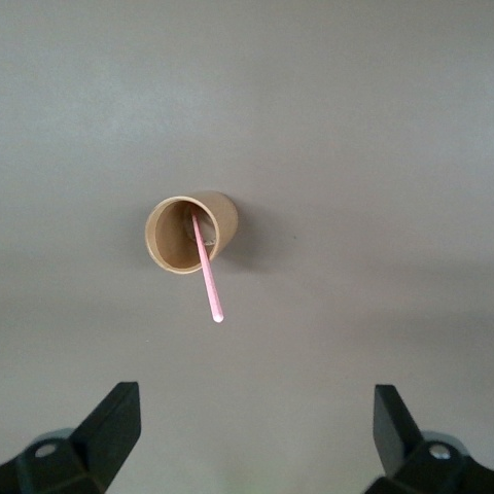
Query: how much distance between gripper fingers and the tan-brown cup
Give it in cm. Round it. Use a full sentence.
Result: The tan-brown cup is located 34 centimetres from the end effector's fingertips.
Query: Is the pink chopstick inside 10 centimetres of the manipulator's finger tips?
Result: no
